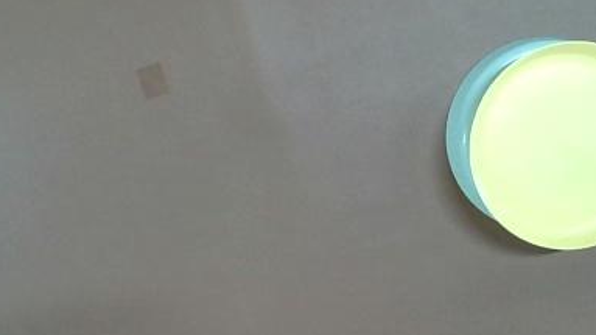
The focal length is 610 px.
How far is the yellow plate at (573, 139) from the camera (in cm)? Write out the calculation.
True span ~ 18.3 cm
Opposite edges: (571, 42), (571, 248)
Span in pixels = 248 - 42 = 206 px
Depth = focal length * true span / span in pixels = 610 * 18.3 / 206 = 54.2 cm
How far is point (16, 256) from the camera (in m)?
0.58
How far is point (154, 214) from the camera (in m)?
0.57
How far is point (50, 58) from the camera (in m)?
0.56
